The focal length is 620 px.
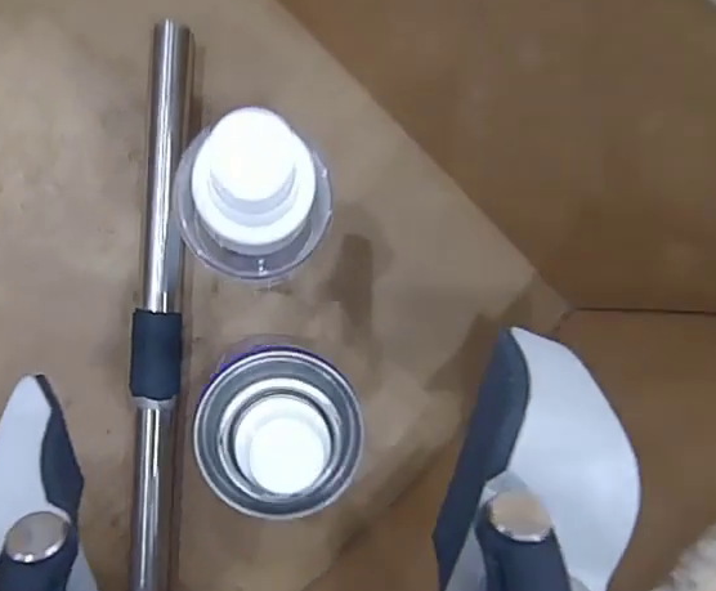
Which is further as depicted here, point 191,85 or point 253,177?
point 191,85

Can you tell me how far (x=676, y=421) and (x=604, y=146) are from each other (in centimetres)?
7.5

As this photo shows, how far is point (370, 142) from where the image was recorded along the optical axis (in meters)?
0.252

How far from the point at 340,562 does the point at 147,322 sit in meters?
0.127

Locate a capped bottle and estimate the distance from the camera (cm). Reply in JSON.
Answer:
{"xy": [255, 196], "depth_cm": 11.5}

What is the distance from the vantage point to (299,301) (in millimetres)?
250

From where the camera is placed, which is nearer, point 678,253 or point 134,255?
point 678,253

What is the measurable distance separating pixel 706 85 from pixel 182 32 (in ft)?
0.565

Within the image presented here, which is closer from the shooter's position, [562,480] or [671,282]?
[562,480]

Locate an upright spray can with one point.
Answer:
[274,447]

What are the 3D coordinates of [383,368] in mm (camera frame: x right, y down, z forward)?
(10, 33, 257)

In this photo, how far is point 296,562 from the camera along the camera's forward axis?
0.252m

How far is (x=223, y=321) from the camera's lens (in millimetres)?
244

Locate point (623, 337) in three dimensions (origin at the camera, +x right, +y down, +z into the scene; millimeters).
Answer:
(92, 17, 222)

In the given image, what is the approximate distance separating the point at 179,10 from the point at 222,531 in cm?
20.6

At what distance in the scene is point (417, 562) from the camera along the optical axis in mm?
214

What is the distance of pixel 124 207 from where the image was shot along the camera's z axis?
0.772 feet

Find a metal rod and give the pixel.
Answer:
[159, 216]

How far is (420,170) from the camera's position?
0.841 ft

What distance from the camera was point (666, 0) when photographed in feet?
0.389
